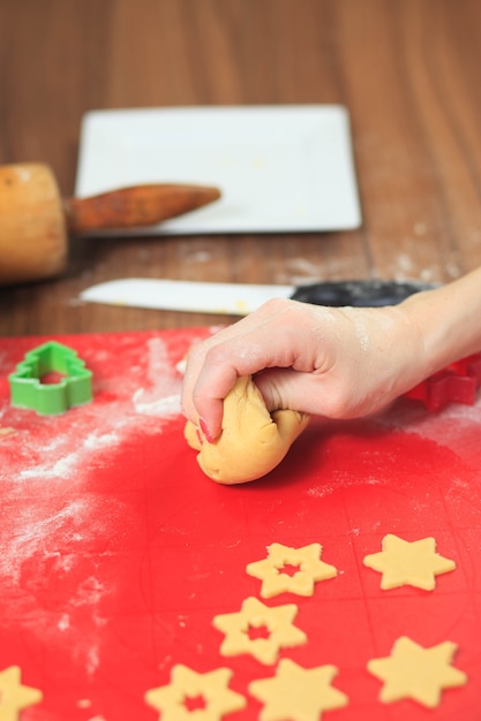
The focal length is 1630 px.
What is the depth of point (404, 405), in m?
1.043
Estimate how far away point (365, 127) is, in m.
1.420
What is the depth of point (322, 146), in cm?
135.7
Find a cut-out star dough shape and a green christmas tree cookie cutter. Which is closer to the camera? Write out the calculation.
Cut-out star dough shape: pixel (416, 672), depth ≈ 84.2 cm
Green christmas tree cookie cutter: pixel (51, 392), depth ≈ 102.9 cm
Depths: 84.2 < 102.9
Answer: cut-out star dough shape
